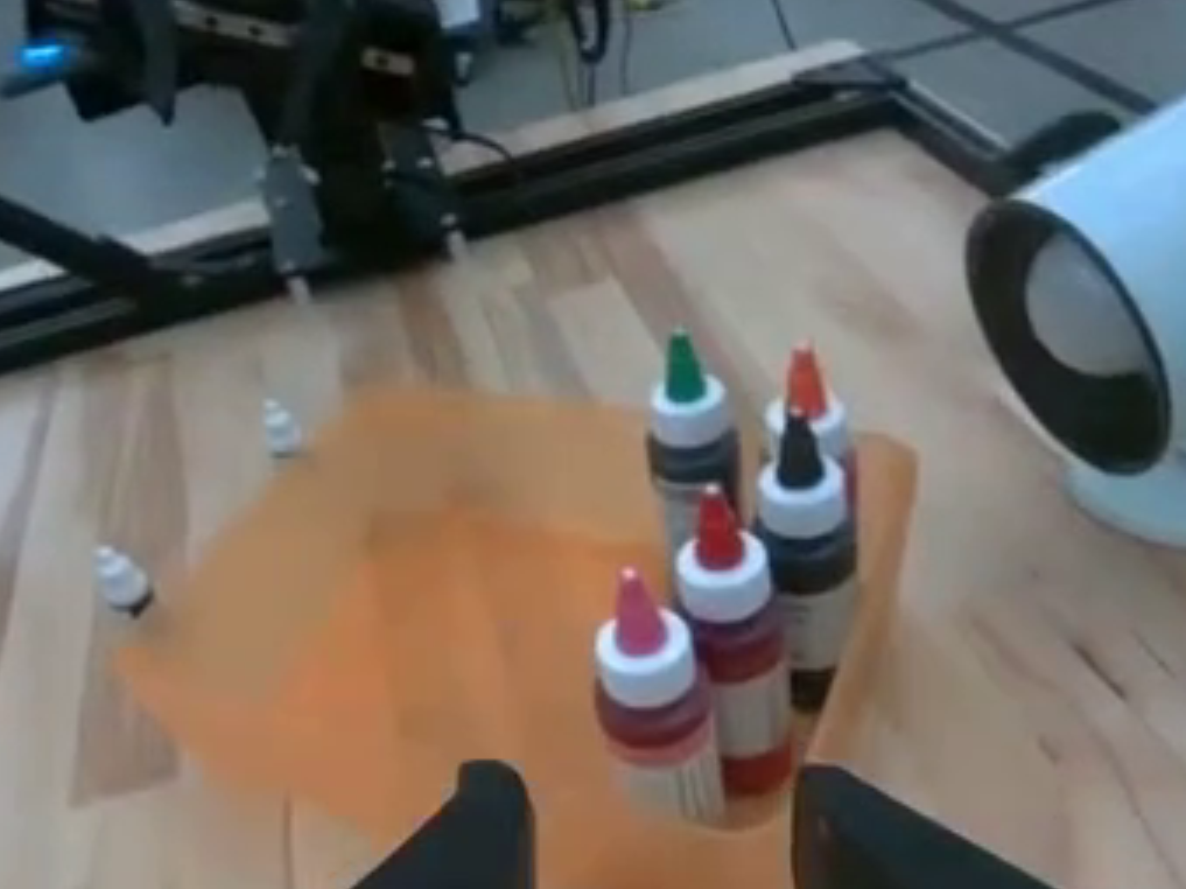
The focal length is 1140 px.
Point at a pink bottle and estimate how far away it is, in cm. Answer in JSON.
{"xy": [648, 698], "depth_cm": 31.8}
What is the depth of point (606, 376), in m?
0.606
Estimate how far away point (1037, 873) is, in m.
0.354
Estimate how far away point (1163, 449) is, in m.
0.379
